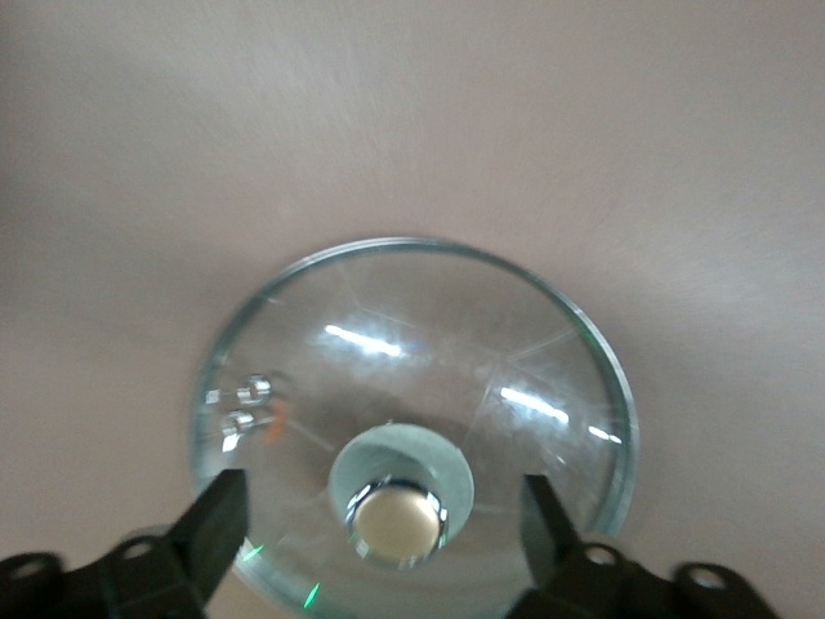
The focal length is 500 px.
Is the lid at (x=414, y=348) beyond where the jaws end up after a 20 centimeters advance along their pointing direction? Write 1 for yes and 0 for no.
0
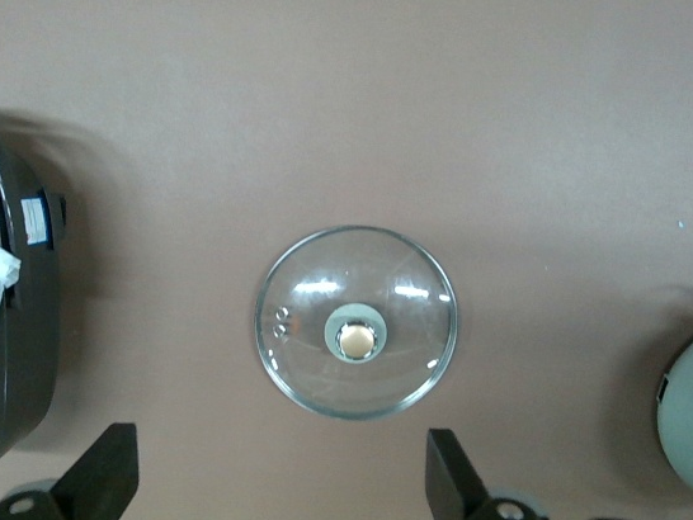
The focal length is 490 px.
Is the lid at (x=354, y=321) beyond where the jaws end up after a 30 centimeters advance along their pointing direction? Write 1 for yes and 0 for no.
1
